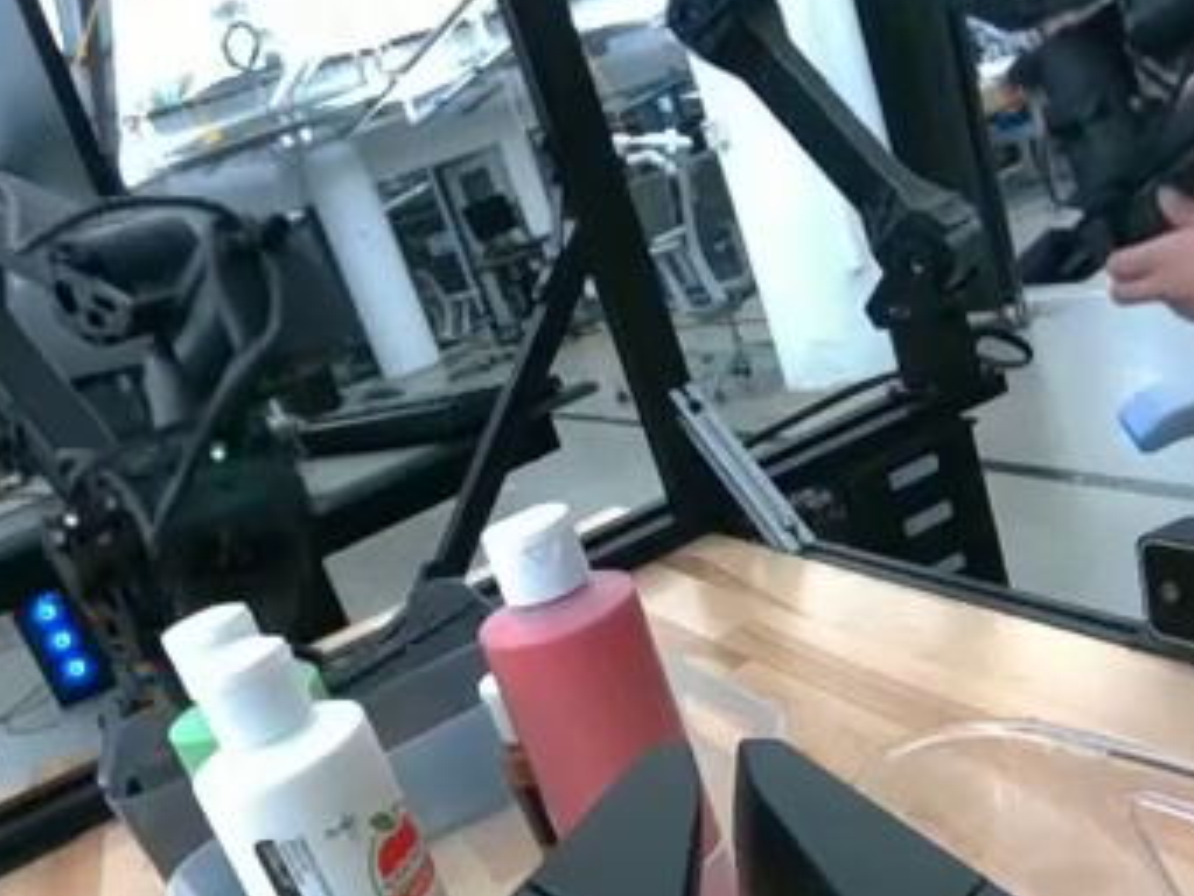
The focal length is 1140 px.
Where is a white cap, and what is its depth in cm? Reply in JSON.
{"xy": [537, 554], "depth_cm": 34.9}
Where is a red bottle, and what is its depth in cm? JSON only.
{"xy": [575, 663], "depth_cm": 34.1}
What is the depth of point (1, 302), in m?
0.67
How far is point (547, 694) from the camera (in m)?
0.34
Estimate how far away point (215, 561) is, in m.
0.53
